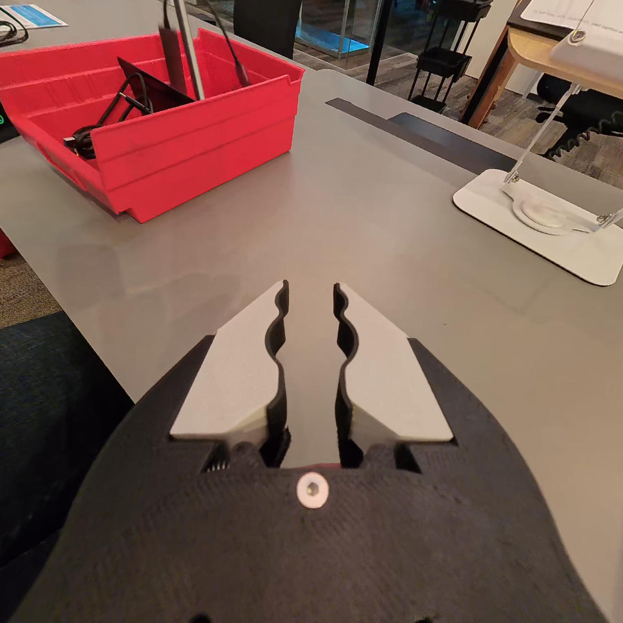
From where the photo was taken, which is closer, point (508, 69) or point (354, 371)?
point (354, 371)

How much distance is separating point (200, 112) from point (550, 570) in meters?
0.374

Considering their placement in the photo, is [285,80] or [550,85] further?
[550,85]

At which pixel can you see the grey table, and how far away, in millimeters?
(337, 219), 348 millimeters

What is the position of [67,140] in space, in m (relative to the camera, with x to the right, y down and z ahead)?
(-0.293, -0.206, 0.315)

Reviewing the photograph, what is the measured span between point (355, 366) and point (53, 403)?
0.304 meters

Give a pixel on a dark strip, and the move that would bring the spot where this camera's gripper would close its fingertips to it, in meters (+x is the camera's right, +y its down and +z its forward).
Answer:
[421, 135], offset (0.217, -0.333, 0.363)

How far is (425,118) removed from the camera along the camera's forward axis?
562 mm

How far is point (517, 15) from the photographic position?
0.281 m

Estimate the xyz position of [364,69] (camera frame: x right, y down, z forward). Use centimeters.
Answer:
(57.8, -261.7, 283.1)

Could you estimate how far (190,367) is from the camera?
0.265 ft

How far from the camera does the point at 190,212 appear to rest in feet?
1.070

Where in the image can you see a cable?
(236, 57)

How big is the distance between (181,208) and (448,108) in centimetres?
314.7

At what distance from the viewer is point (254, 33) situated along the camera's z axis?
1.000 m

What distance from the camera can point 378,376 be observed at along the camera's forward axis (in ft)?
0.259

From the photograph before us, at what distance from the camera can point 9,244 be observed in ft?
3.454

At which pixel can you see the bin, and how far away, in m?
(189, 148), 0.288 m

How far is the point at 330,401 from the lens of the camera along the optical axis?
21.7cm

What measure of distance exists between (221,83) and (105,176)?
32.5cm

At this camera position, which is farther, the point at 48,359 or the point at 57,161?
the point at 57,161
